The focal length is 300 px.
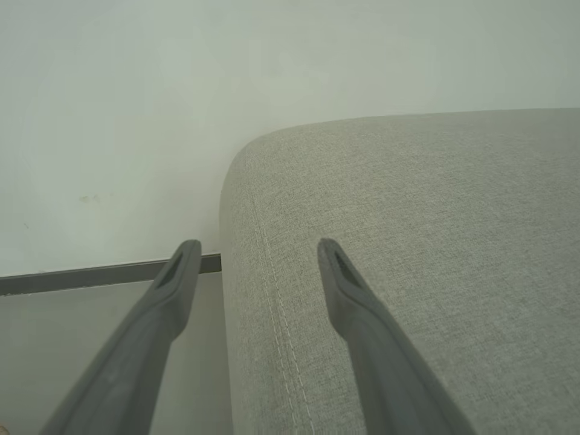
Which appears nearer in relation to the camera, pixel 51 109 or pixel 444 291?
pixel 444 291

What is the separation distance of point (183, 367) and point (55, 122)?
1.409 ft

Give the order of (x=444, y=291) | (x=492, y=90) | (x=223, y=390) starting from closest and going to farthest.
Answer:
(x=444, y=291) < (x=223, y=390) < (x=492, y=90)

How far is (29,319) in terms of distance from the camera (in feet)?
1.70

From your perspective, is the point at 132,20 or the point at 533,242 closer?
the point at 533,242

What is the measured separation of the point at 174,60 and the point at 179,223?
0.898 ft

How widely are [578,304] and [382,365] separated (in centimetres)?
15.4

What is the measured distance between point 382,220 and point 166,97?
369mm

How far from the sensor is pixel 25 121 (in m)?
0.40

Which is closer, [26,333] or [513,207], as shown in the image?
[513,207]

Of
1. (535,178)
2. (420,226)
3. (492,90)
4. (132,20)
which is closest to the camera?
(420,226)

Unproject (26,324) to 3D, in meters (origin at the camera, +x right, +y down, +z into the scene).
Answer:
(-0.508, 0.204, 0.508)

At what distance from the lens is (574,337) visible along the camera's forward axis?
136 millimetres

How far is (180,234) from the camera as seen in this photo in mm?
566

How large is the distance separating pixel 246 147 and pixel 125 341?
35.0cm

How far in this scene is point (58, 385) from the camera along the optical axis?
16.72 inches

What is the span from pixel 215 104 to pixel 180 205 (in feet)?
0.62

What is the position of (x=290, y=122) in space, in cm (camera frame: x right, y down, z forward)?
(0.1, -15.1, 48.0)

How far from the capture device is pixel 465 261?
0.18m

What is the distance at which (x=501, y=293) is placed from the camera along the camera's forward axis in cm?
15.8

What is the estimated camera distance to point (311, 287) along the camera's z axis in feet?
0.60

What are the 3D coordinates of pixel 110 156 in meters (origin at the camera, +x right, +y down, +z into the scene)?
(-0.286, -0.099, 0.456)

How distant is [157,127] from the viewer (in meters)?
0.45
